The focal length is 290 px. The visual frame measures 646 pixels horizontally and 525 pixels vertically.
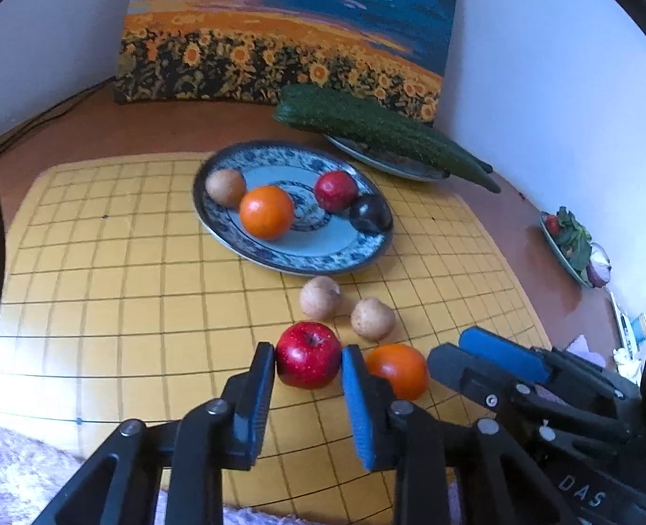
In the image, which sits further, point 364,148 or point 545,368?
point 364,148

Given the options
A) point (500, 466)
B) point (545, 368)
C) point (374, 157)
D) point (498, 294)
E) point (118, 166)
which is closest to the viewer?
point (500, 466)

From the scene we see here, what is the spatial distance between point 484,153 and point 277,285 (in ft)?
1.794

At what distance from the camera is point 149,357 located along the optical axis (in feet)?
0.384

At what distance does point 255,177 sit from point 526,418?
0.230 meters

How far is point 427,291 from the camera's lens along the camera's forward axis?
0.205m

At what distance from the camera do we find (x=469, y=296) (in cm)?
21.8

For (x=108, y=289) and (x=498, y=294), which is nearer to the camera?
(x=108, y=289)

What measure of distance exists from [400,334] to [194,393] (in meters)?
0.124

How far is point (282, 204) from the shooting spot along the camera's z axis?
16.7 cm

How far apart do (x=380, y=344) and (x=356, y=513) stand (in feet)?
0.320

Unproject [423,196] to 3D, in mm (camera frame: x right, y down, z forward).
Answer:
(109, -72, 296)

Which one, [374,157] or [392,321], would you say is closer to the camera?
[392,321]

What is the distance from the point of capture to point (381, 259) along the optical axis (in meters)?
0.210

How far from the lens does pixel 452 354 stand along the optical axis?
0.116 meters

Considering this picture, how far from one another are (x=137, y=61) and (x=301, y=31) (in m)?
0.219

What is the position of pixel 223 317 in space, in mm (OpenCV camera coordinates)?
(-52, 29, 144)

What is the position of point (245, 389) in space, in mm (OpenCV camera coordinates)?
(-25, 40, 84)

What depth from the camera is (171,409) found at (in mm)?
106

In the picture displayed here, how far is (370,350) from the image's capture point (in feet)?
0.523

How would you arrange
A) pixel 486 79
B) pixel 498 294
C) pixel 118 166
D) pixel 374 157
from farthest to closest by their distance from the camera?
pixel 486 79 > pixel 374 157 > pixel 498 294 > pixel 118 166

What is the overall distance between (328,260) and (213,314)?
0.079 m

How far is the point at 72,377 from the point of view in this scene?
0.306 feet
